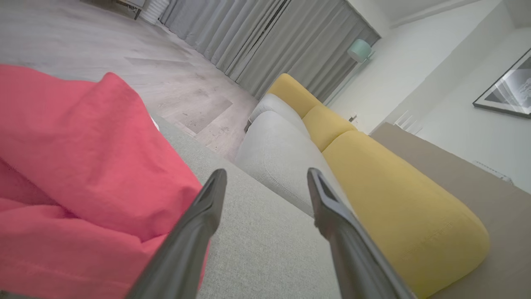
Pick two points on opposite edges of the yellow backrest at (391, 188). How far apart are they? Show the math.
True span ≈ 109.7 cm
Opposite edges: (344, 132), (463, 275)
Span in the image = √((463 − 344)² + (275 − 132)²) = 186 px
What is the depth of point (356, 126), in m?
2.177
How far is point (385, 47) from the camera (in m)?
2.830
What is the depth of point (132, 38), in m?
1.736
